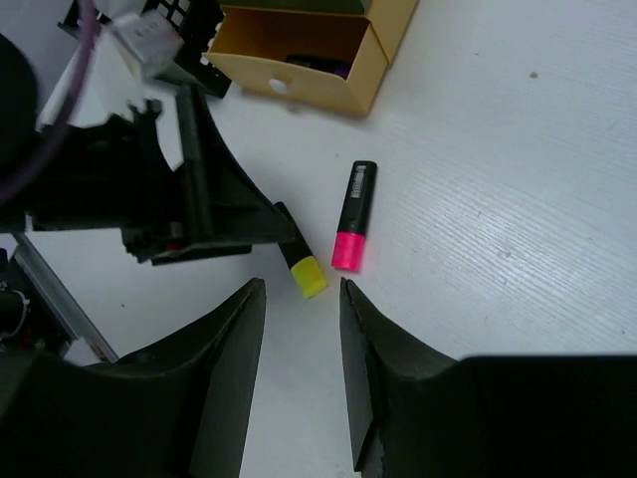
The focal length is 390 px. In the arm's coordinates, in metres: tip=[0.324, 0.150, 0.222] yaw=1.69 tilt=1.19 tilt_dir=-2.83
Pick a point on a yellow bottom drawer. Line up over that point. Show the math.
Yellow bottom drawer: pixel (300, 45)
Going straight down, the gripper lands at: (417, 322)
Offset right in the image ≈ -0.113 m
Offset up in the image ≈ 0.315 m
Image right, in the arm's axes = (cos(yaw), sin(yaw)) = (cos(1.69), sin(1.69)) = (-0.119, 0.993)
Image up, in the arm's axes = (-sin(yaw), cos(yaw)) = (-0.993, -0.119)
Move = offset right * image right + offset up * image up = -0.113 * (-0.119, 0.993) + 0.315 * (-0.993, -0.119) = (-0.299, -0.150) m
New position = tip + move = (0.324, 0.150) + (-0.299, -0.150) = (0.025, 0.000) m
Distance to move = sqrt((-0.299)^2 + (-0.150)^2) = 0.335 m
Lined up already (within 0.02 m)? 0.335 >= 0.02, so no
